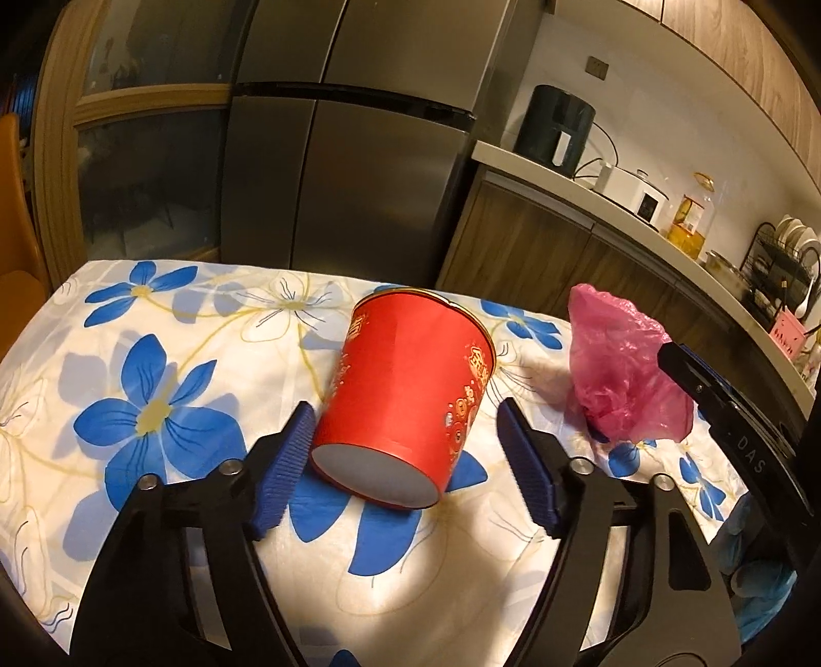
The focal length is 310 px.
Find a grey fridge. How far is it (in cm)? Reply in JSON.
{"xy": [360, 107], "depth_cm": 55.2}
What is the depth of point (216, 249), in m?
0.969
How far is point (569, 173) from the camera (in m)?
0.850
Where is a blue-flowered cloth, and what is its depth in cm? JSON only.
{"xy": [149, 367], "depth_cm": 12.9}
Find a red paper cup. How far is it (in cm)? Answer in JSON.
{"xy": [417, 362], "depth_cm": 11.5}
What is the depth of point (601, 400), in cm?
16.8
